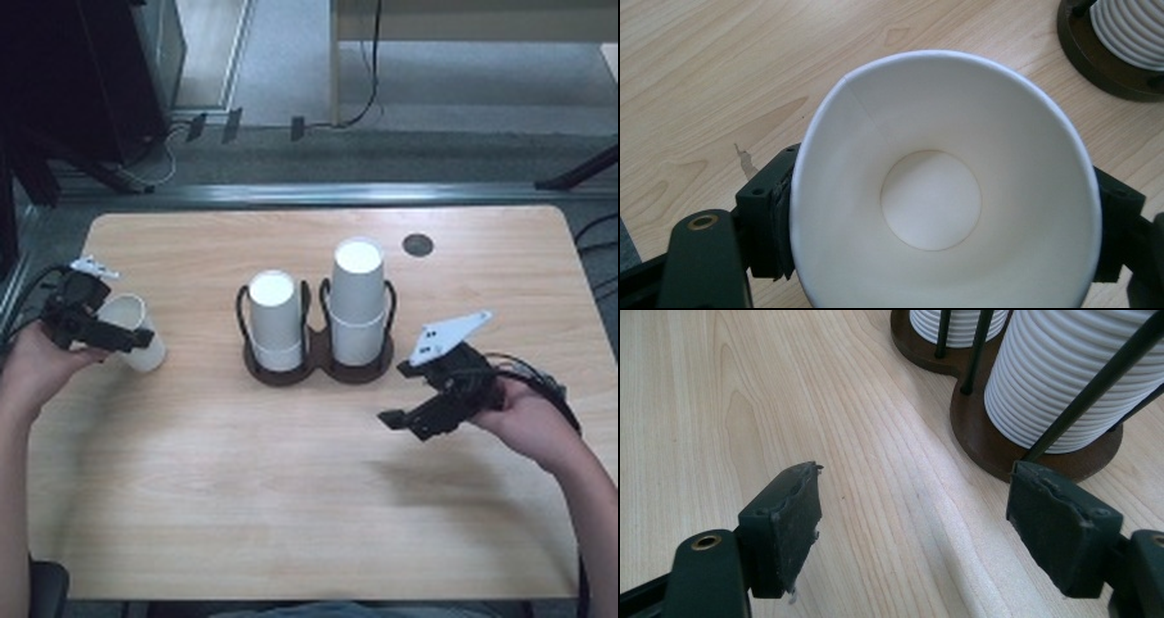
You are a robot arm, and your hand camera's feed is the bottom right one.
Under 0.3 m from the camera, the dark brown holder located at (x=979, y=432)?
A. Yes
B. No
A
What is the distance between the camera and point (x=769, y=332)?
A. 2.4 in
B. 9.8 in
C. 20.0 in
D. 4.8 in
B
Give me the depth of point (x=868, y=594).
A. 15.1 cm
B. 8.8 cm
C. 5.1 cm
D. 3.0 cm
A
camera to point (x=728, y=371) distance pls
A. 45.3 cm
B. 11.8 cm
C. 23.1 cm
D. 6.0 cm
C
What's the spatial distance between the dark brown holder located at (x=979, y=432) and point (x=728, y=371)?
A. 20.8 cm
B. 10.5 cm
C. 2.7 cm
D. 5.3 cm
A
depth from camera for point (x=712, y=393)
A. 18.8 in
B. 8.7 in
B
